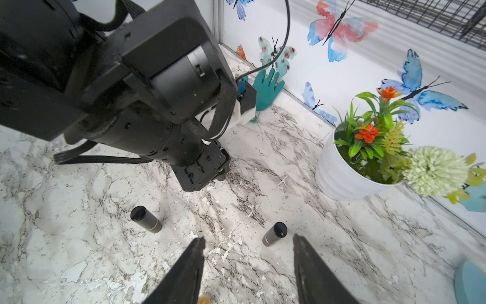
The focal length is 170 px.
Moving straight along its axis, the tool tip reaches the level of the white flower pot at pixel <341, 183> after 7 inches.
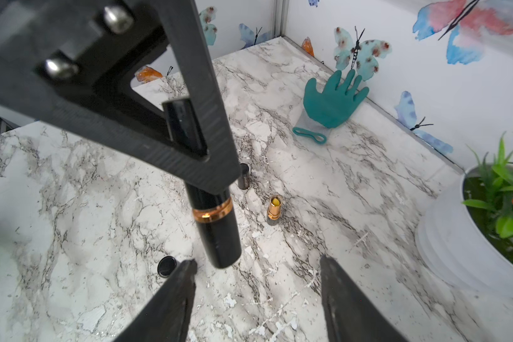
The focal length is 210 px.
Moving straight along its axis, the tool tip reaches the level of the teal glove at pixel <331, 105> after 15 inches.
